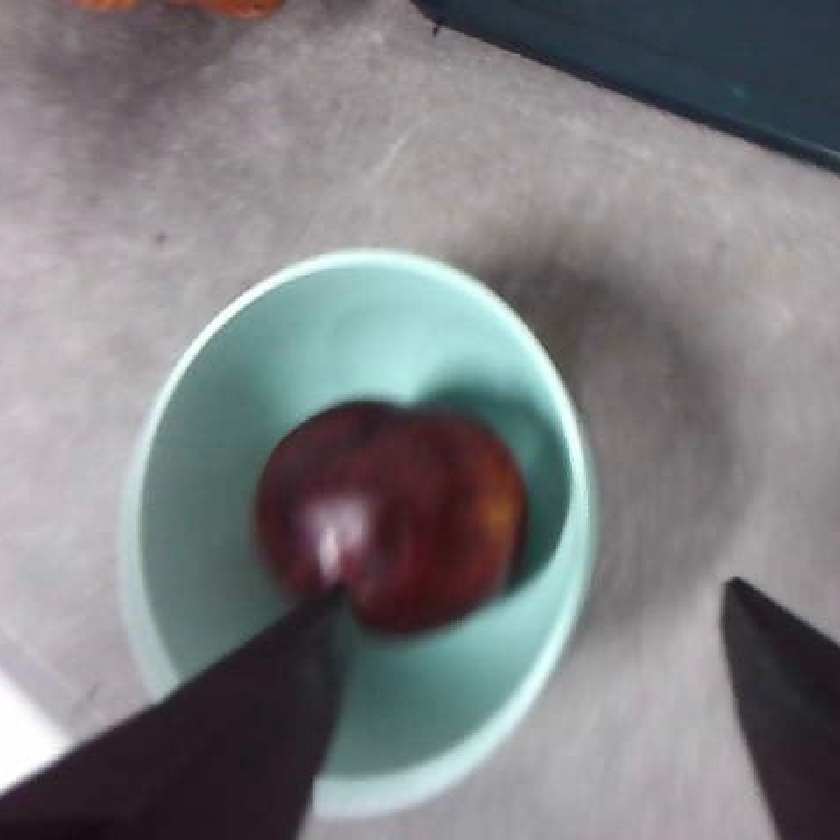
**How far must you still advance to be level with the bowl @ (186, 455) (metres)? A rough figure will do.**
0.08 metres

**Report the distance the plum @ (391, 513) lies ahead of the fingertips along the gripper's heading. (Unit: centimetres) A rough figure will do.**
5 centimetres

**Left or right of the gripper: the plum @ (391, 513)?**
Left

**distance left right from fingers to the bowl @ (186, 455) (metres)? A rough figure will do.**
Left: 0.09 metres

